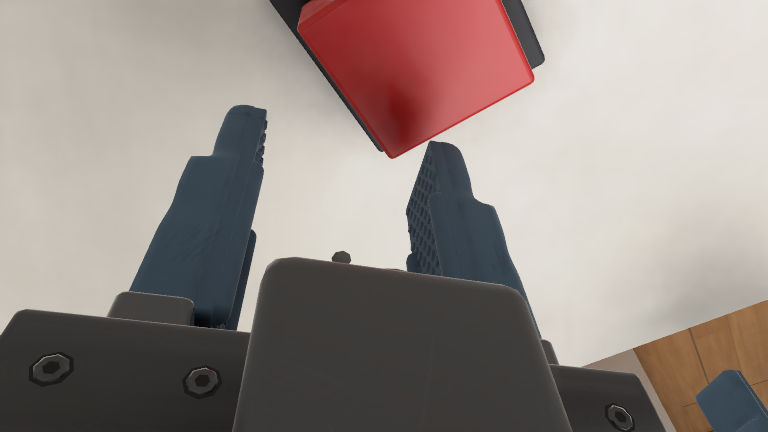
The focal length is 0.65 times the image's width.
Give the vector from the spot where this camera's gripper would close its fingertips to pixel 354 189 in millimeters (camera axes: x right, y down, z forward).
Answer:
(-1, 4, 86)

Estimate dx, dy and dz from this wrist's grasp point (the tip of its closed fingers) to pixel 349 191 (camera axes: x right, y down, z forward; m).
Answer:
(-0.004, 0.005, 0.087)

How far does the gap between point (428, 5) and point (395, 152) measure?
50 millimetres

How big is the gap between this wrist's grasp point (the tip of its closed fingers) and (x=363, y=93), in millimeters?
25

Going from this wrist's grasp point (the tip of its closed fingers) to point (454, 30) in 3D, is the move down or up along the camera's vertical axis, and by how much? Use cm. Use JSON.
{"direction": "up", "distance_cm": 3.9}

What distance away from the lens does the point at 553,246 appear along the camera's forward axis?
274 millimetres

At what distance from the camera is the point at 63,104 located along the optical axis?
0.21 meters

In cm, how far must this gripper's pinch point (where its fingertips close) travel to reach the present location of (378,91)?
2.7

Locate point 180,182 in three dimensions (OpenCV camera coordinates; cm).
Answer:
(-4.4, -0.7, 10.9)

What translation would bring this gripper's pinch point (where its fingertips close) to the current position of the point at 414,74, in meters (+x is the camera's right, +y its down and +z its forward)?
(0.023, -0.028, 0.003)

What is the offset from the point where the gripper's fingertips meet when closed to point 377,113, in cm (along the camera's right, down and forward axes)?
(1.1, -1.8, 1.1)

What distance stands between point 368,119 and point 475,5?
48 millimetres

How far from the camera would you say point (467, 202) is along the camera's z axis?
0.13 meters

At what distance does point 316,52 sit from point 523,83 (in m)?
0.07

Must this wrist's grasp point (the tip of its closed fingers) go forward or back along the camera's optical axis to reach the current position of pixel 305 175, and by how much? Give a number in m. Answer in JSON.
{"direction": "forward", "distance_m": 0.080}

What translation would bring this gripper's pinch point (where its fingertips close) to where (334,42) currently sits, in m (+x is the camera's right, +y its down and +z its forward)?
(-0.002, -0.036, -0.005)

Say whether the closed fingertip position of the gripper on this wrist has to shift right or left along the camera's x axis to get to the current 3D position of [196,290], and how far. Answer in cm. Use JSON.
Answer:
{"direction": "left", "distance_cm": 2.0}

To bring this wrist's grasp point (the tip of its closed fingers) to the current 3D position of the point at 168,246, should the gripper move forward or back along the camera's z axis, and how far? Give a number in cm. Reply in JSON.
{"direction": "back", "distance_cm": 6.3}

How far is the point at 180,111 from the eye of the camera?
21.3cm

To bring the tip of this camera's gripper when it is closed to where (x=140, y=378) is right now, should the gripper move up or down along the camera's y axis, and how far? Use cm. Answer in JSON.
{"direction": "down", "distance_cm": 3.7}
